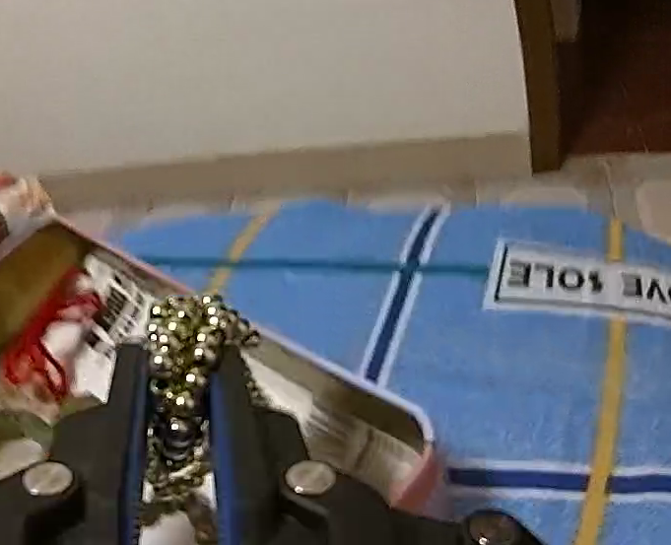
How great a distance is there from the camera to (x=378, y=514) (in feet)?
0.253

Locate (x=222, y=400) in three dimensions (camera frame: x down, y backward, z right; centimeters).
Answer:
(2.2, -10.1, -1.9)

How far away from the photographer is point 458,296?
211 millimetres

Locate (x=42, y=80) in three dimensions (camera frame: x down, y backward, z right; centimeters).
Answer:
(-47.9, -131.7, -71.3)

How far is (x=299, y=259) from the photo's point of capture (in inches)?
9.68

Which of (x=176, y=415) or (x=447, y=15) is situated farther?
(x=447, y=15)

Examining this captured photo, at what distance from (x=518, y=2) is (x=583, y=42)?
0.797m

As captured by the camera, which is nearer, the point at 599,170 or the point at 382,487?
the point at 382,487

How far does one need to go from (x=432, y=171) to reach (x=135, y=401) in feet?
4.177

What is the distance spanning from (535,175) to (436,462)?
1.236 meters

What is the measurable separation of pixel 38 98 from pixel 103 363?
1390 mm

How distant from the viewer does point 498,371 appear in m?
0.186

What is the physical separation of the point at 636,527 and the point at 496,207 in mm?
143

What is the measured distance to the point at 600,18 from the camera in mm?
1780

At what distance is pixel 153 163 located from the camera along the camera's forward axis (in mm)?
1450

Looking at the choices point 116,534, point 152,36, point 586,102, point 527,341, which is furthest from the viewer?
point 586,102

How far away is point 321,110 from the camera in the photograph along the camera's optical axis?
4.173 ft

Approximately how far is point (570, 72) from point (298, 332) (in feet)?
5.263

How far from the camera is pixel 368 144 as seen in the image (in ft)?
4.285

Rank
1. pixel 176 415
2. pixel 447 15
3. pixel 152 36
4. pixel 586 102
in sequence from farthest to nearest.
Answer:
1. pixel 586 102
2. pixel 152 36
3. pixel 447 15
4. pixel 176 415

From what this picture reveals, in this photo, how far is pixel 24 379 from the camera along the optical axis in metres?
0.217

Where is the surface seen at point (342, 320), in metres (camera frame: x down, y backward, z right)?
(0.017, -0.216, 0.003)

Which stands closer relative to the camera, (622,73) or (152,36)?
(152,36)
